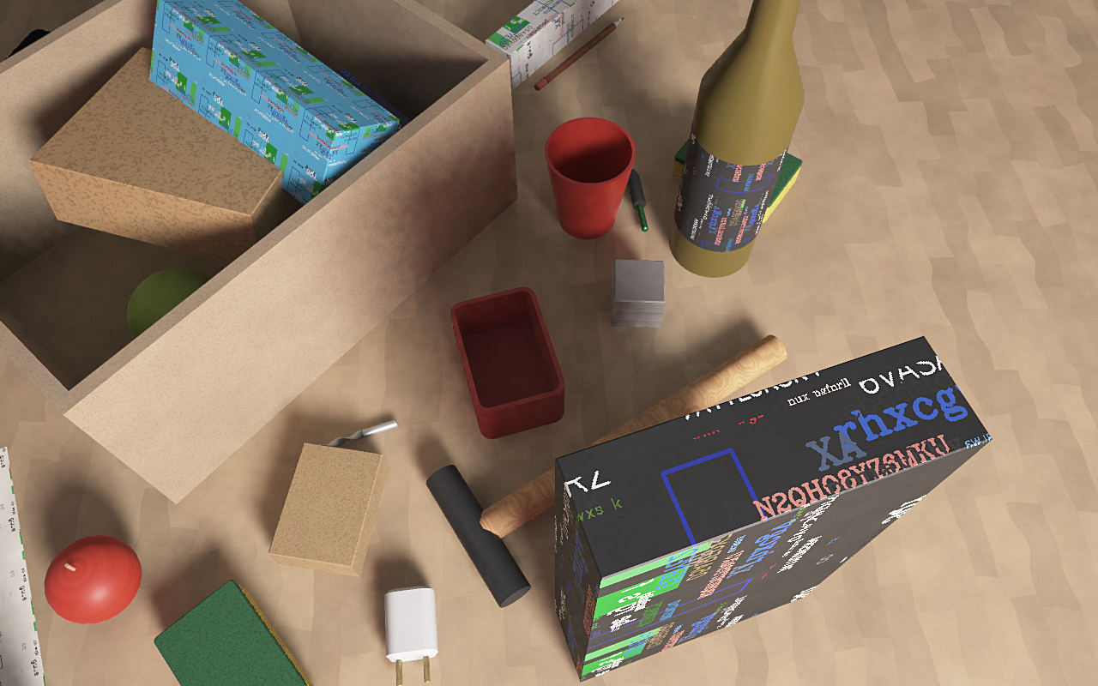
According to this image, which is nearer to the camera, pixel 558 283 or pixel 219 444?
pixel 219 444

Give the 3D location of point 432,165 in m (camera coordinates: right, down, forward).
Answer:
(-0.091, -0.139, 0.647)

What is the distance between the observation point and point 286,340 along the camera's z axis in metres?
0.631

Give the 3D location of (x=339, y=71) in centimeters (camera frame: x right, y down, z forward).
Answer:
(-19.6, -25.3, 76.9)

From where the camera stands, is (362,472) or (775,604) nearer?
(775,604)

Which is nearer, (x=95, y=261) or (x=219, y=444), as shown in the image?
(x=219, y=444)

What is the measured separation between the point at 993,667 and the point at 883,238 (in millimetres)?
374

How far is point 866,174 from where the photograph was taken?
80.3 centimetres

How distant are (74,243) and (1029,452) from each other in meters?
0.852

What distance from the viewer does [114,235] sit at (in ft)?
2.524

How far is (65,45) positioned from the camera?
0.665 metres

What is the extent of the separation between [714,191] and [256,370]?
379mm

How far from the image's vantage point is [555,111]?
0.846m

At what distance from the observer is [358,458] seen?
631 mm

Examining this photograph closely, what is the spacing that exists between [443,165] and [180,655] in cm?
40.4

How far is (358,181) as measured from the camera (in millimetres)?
587

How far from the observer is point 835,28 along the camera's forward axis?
2.966ft
